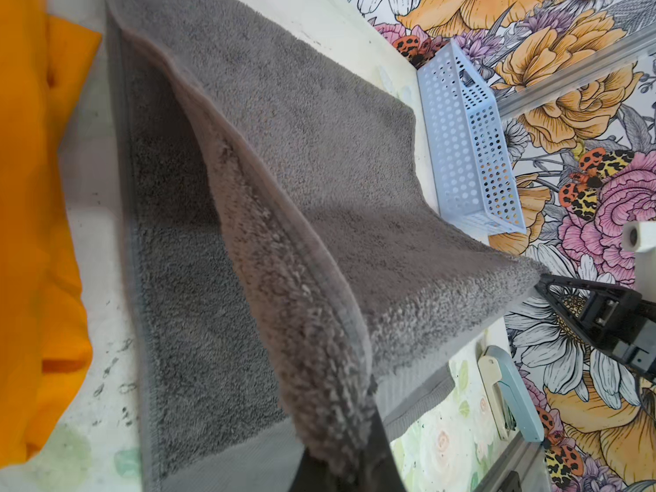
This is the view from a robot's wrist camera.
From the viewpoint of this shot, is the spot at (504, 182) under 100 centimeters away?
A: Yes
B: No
A

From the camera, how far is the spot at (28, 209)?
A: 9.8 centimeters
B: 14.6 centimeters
B

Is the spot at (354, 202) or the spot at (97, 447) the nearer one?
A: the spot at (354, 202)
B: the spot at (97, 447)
B

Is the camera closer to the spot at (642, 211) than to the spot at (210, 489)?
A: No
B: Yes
A

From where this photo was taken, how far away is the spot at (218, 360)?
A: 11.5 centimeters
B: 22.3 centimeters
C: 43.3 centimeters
B

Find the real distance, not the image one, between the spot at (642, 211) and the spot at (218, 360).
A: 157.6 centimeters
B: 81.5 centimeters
B

